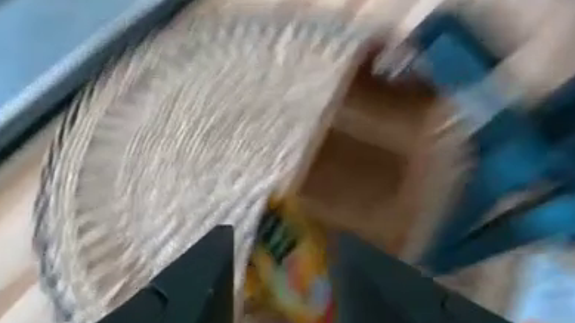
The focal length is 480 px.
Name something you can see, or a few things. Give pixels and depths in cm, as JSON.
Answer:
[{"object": "yellow-red tea sachet", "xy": [287, 266], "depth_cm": 27.6}]

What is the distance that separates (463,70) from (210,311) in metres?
0.219

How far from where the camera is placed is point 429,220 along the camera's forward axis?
36.1 cm

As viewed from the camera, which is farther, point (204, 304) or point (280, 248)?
point (280, 248)

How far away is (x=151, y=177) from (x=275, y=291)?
145 millimetres

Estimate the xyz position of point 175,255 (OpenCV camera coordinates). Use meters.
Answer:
(-0.079, 0.067, 0.330)

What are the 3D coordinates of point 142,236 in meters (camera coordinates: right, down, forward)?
(-0.104, 0.054, 0.335)

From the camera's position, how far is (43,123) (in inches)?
15.00

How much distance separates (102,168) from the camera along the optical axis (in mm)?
362

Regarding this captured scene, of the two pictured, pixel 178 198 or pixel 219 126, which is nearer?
pixel 178 198

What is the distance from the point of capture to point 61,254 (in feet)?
1.054

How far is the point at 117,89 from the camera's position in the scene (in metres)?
0.405

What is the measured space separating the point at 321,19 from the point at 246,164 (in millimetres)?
184

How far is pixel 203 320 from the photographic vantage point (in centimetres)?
6.3

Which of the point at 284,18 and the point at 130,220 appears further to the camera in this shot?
the point at 284,18

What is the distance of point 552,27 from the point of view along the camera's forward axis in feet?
1.642

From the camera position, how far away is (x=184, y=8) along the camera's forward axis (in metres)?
0.475

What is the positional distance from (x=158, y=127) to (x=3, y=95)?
4.668 feet
